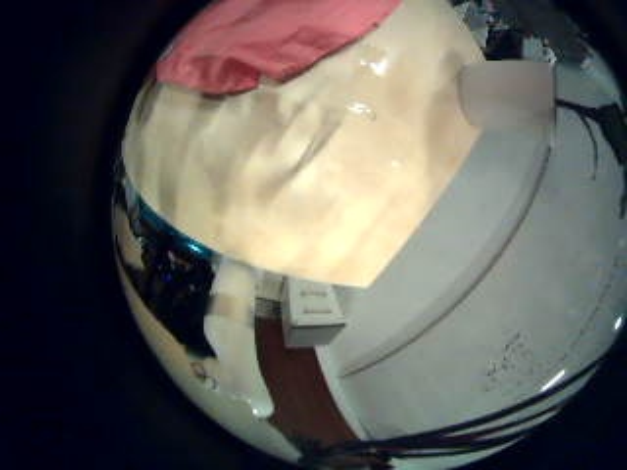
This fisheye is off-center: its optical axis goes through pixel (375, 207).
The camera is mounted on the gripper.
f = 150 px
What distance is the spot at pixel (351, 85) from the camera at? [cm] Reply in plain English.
The spot at pixel (351, 85) appears at a camera distance of 17.6 cm.
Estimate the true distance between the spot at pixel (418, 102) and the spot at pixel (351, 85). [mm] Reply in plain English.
A string stretched from the spot at pixel (418, 102) to the spot at pixel (351, 85) would measure 127 mm.
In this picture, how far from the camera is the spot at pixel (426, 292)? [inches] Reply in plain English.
The spot at pixel (426, 292) sits 27.1 in from the camera.
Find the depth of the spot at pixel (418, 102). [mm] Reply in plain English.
The distance between the lens and the spot at pixel (418, 102) is 230 mm.
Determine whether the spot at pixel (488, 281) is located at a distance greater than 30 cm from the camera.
Yes.
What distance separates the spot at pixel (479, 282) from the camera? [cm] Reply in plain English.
The depth of the spot at pixel (479, 282) is 53.3 cm.
